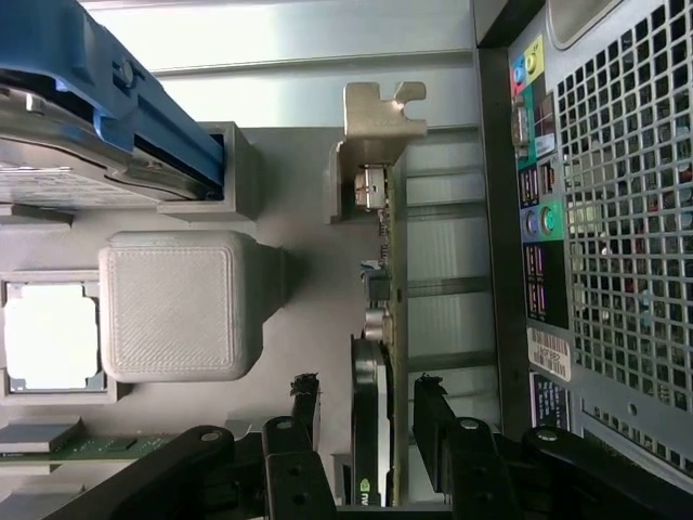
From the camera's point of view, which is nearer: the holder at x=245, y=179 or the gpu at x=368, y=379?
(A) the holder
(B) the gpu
B
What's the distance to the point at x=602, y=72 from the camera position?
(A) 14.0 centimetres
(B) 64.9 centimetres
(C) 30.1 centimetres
A
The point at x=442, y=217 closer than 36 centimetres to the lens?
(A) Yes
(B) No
A
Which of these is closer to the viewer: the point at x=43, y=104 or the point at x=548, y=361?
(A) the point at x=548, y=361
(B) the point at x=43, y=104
B
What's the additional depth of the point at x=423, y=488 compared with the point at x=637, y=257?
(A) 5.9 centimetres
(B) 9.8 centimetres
B
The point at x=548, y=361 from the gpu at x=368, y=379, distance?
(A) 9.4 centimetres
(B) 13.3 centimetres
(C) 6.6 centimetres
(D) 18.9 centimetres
A
